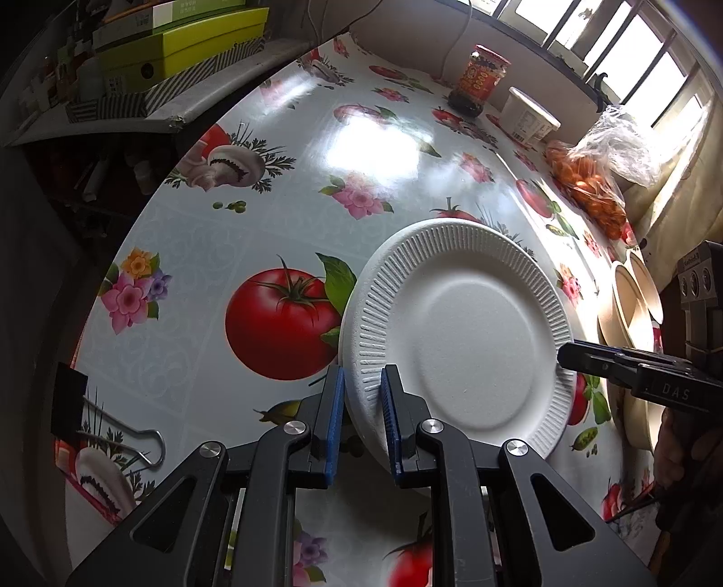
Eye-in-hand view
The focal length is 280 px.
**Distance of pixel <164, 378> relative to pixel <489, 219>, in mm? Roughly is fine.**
293 mm

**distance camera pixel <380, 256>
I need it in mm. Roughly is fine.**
141 mm

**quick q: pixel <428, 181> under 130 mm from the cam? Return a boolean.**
false

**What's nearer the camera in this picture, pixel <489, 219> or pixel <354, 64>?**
pixel <489, 219>

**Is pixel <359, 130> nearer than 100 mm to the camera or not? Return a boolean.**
false

